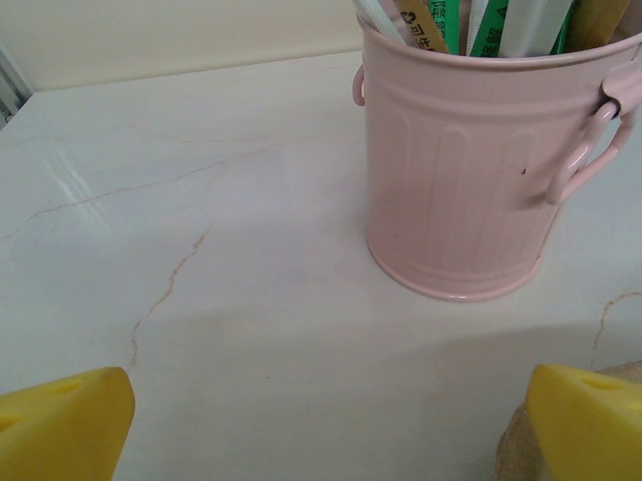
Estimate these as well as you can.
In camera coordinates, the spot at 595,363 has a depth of 6.3 inches.
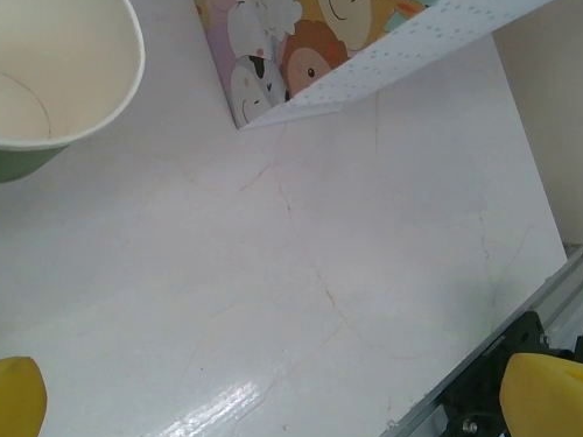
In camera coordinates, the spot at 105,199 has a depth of 10.3 inches.
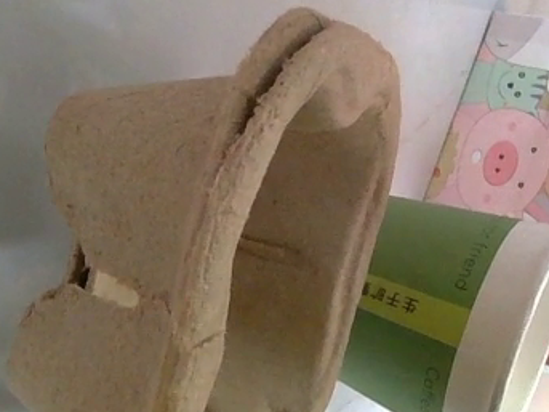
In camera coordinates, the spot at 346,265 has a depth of 6.2 inches.
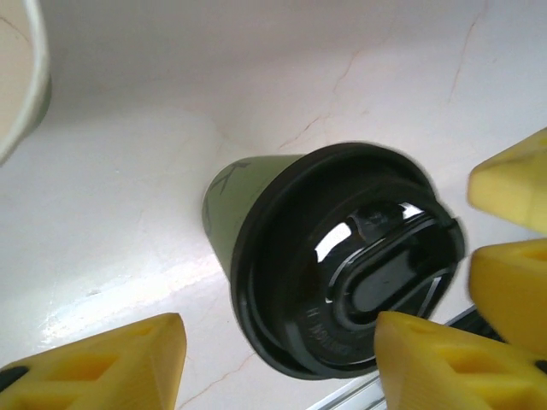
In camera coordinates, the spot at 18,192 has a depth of 6.5 inches.
